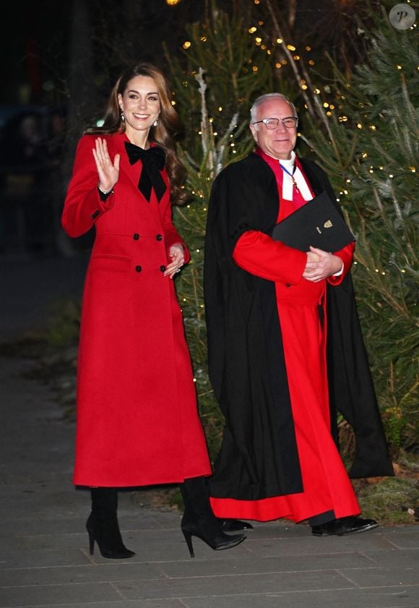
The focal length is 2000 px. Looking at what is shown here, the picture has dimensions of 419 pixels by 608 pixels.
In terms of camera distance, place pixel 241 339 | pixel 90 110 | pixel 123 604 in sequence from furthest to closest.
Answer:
pixel 90 110 → pixel 241 339 → pixel 123 604

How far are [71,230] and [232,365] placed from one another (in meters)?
1.10

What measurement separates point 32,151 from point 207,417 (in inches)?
1330

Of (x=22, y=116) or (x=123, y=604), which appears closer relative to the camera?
(x=123, y=604)

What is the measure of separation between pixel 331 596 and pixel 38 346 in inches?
532

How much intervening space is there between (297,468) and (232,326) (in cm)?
74

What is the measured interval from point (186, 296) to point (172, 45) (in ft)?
24.4

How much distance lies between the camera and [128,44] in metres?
18.5

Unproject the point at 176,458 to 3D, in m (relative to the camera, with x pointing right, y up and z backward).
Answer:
(-0.14, -0.68, -8.79)

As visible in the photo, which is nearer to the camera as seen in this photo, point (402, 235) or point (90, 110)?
point (402, 235)

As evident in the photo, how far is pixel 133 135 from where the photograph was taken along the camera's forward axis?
8.92 meters

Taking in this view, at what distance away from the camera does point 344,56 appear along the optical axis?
1266 centimetres

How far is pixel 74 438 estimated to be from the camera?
14.0 meters

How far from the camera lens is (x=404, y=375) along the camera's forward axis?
1049cm

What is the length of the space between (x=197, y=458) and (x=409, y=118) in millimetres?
2103

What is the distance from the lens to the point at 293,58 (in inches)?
523

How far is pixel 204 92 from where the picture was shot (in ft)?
38.2

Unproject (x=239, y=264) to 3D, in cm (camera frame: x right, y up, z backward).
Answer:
(14, 18, -913)

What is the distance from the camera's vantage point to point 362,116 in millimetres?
10986

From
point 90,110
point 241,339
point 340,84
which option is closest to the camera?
point 241,339

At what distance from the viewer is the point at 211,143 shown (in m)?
11.1

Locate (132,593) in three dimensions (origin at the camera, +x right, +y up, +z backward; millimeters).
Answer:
(-305, -1150, -7944)

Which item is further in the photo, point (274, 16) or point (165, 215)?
point (274, 16)
